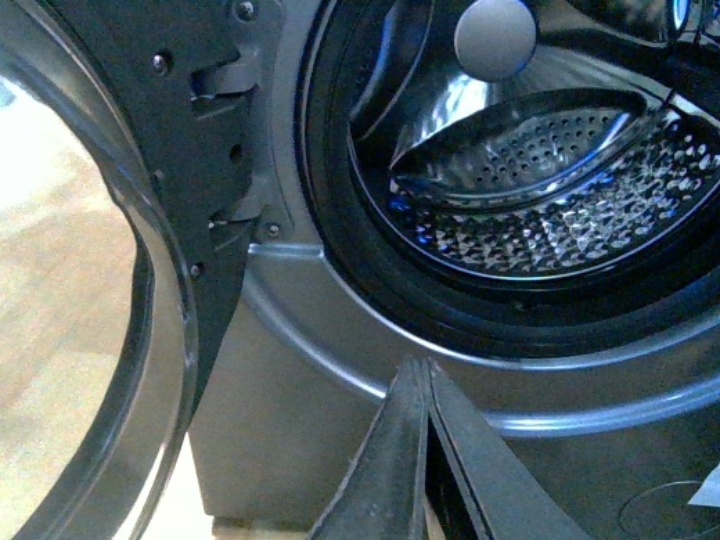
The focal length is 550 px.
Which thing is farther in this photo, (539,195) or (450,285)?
(539,195)

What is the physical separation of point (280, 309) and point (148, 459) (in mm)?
185

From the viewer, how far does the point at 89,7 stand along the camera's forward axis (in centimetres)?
21.7

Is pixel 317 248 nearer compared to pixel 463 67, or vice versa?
pixel 317 248

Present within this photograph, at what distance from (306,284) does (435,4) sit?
471 millimetres

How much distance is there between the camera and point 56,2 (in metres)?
0.203

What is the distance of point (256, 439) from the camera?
0.526m

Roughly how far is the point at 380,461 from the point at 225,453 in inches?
20.23

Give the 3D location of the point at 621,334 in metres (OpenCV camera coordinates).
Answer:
(0.216, 0.053, 0.456)

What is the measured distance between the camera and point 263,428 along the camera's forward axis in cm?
51.5

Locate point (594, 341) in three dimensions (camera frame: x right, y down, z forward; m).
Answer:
(0.197, 0.060, 0.463)

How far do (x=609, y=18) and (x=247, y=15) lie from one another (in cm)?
58.9

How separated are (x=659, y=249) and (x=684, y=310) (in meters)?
0.066

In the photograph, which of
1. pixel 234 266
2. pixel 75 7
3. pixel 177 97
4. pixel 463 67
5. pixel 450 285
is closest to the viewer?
pixel 75 7

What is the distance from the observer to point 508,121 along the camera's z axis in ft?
2.645

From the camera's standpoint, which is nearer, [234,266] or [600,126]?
[234,266]

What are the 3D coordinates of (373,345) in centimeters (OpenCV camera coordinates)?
(1.1, 6.3, 46.2)

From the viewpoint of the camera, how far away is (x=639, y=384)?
0.469 meters

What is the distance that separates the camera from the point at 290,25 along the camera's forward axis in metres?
0.324

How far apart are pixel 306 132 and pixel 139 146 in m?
0.128

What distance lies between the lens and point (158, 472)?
10.11 inches

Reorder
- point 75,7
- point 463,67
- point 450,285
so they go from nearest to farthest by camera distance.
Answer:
point 75,7
point 450,285
point 463,67

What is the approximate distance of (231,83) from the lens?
1.033 feet
